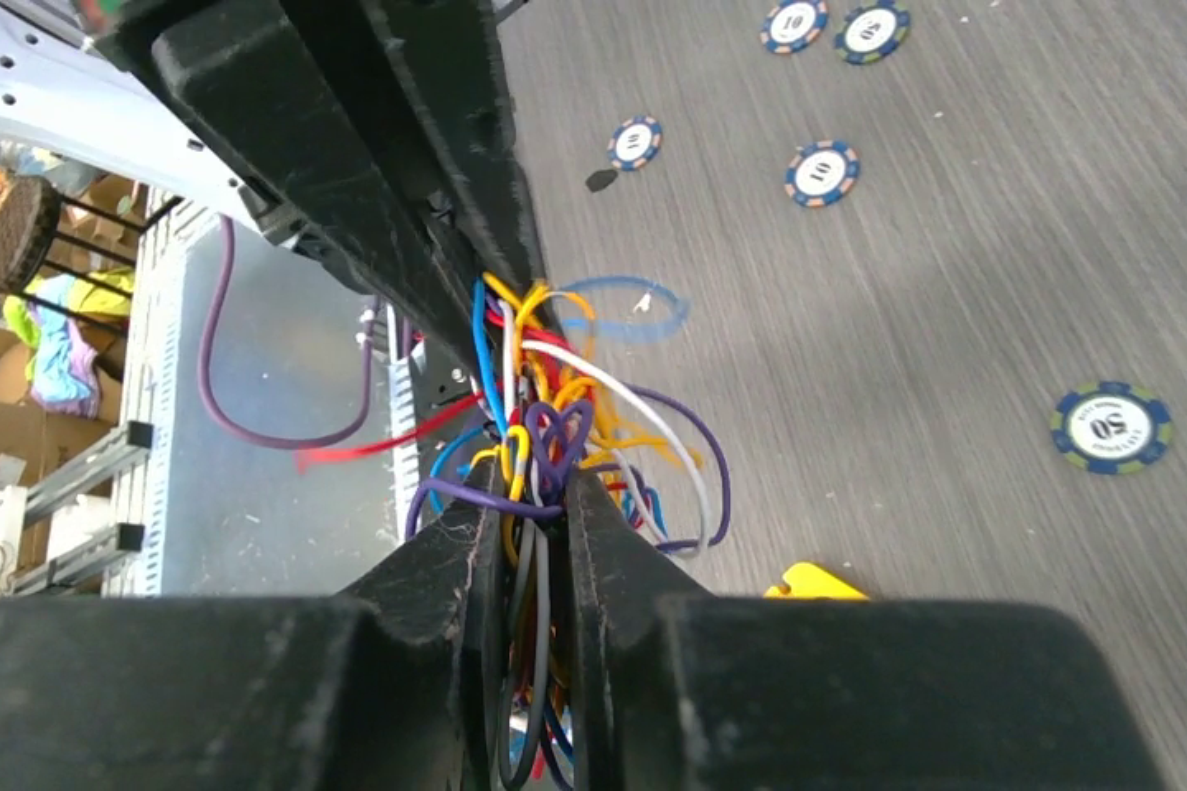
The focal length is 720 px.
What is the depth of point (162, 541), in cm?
72.0
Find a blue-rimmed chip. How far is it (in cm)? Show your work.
Position in the image: (1110, 424)
Edges: (1111, 381), (1111, 473)
Span in the image = 473 - 381 = 92 px
Physical span: about 3.9 cm
Depth = focal length * physical span / span in the image = 720 * 3.9 / 92 = 30.5 cm
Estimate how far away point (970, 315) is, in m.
0.341
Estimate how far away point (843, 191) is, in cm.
39.3
